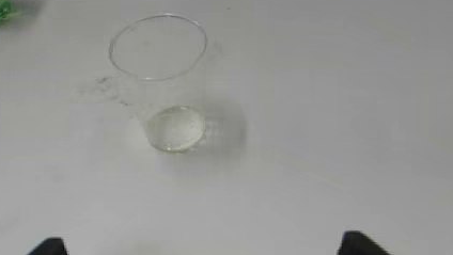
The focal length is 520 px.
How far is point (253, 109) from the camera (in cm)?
46.0
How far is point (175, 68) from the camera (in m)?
0.427
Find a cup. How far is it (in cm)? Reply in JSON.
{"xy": [157, 52], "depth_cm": 41.6}
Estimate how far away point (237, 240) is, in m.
0.384
